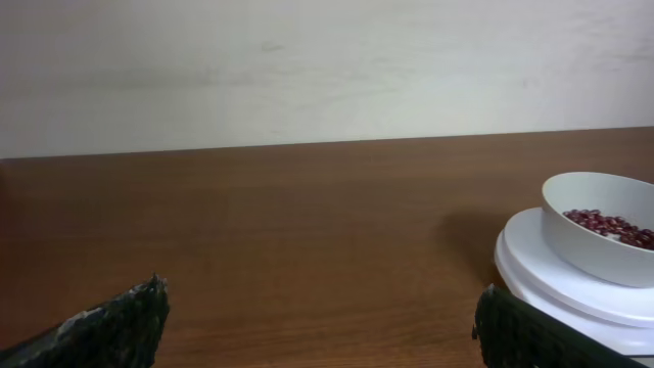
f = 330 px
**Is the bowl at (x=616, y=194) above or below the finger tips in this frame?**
In the frame, the bowl at (x=616, y=194) is above the finger tips.

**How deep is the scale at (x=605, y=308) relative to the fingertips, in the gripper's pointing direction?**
Roughly 11.1 centimeters.

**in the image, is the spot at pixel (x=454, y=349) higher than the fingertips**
No.

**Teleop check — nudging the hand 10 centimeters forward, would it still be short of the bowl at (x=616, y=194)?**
Yes.

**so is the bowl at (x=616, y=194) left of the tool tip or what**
No.

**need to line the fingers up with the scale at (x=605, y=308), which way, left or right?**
The answer is right.

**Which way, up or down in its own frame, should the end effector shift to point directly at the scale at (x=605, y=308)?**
Move the gripper down.

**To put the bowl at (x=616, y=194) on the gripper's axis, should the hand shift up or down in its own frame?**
Shift down.

